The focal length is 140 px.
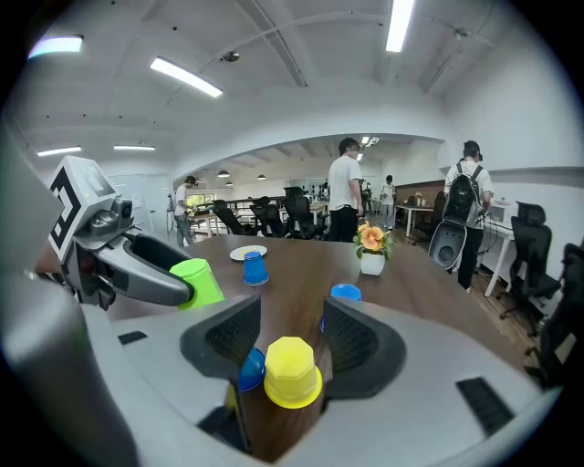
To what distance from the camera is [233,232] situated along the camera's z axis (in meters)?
2.217

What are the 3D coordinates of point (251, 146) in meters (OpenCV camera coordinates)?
(-0.949, -1.942, 2.804)

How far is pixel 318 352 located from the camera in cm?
16.9

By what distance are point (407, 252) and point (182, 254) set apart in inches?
27.64

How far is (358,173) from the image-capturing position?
1.315 m

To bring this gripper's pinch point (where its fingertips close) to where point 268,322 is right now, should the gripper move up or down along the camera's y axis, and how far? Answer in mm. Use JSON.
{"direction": "down", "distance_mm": 122}

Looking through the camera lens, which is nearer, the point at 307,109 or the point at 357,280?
the point at 357,280

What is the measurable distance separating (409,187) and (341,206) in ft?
11.666

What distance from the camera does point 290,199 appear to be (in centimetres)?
194.8

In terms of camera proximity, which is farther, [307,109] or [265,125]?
[265,125]

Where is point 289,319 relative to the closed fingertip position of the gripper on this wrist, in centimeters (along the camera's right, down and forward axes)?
(0.1, 11.8, 13.3)

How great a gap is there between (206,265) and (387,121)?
3095 millimetres

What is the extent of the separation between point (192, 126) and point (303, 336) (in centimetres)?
522.1

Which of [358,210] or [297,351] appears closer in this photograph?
[297,351]

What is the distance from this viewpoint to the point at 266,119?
251.0cm

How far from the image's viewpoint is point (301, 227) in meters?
2.072

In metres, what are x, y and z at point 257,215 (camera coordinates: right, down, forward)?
(-0.577, -0.253, 2.220)

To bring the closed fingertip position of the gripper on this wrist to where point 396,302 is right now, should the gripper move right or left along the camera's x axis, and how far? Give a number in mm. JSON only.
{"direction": "right", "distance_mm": 236}

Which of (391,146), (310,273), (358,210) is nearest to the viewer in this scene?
(310,273)

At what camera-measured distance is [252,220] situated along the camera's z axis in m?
2.687

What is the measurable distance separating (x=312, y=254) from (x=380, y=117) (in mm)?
2852

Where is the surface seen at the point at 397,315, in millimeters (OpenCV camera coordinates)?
(54, 43, 54)

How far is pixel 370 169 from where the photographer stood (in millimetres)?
4463

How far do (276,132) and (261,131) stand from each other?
397mm

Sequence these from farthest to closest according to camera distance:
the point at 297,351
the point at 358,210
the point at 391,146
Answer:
the point at 391,146, the point at 358,210, the point at 297,351

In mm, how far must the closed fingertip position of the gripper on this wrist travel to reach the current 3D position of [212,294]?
85

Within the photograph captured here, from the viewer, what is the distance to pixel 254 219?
2.385 metres
